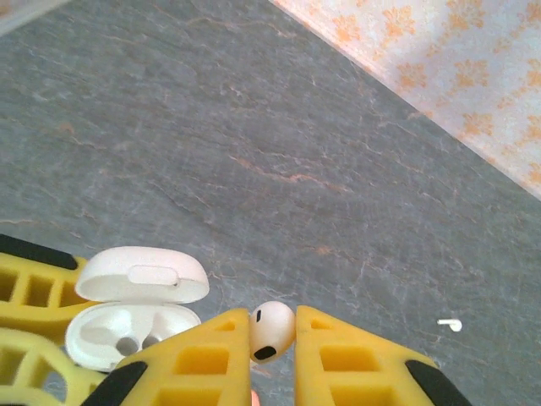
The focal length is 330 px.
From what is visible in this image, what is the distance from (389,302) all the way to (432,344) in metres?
0.078

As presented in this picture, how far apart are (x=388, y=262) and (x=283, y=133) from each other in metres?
0.247

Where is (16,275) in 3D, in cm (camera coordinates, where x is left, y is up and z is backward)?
(8.7, -2.5, -11.1)

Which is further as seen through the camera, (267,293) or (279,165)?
(279,165)

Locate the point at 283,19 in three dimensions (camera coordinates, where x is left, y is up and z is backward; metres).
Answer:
(-0.018, 0.336, -0.612)

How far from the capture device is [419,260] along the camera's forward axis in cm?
48.4

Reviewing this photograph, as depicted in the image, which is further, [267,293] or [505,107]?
[505,107]

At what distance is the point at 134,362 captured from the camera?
6.3cm

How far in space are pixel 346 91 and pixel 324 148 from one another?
13.3 centimetres

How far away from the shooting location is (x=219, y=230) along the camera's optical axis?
1.409 feet

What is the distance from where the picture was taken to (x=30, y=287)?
113mm

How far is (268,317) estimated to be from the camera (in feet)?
0.284

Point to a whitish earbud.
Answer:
[272,330]

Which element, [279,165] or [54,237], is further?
[279,165]

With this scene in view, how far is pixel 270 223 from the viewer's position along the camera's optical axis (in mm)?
450

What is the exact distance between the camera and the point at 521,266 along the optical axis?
1.720 feet

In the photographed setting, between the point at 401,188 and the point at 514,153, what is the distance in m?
0.233

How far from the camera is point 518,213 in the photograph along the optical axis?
56.7 cm
